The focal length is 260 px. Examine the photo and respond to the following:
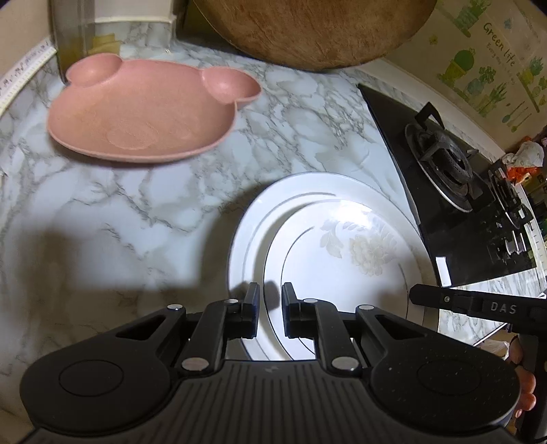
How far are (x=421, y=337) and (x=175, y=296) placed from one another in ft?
0.511

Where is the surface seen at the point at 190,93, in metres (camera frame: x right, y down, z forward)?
(-0.090, -0.151, 0.250)

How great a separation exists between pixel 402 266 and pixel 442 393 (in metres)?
0.191

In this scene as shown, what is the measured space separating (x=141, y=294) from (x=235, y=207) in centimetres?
10.6

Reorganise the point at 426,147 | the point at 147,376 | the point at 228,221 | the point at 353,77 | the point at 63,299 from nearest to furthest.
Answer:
the point at 147,376
the point at 63,299
the point at 228,221
the point at 426,147
the point at 353,77

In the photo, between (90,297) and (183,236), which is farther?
(183,236)

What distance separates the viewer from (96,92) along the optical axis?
0.210 meters

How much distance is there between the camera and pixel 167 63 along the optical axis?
0.238 m

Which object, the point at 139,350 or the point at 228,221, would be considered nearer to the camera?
the point at 139,350

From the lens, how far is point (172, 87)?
24.7cm

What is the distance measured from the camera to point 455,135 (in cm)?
54.8

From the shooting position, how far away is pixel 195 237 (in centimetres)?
19.4

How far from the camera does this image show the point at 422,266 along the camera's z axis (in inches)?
8.39

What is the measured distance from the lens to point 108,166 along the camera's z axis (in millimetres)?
193

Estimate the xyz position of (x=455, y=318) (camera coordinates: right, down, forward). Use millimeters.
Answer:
(239, 118, 251)

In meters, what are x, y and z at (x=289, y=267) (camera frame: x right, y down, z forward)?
(0.014, 0.028, 0.181)

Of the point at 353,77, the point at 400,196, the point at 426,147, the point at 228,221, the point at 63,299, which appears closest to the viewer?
the point at 63,299

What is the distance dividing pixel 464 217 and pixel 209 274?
420 millimetres

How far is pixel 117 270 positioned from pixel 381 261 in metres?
0.217

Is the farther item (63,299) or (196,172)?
(196,172)

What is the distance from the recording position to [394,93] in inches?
19.80

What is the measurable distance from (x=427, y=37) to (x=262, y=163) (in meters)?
0.544

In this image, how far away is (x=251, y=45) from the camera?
324 mm
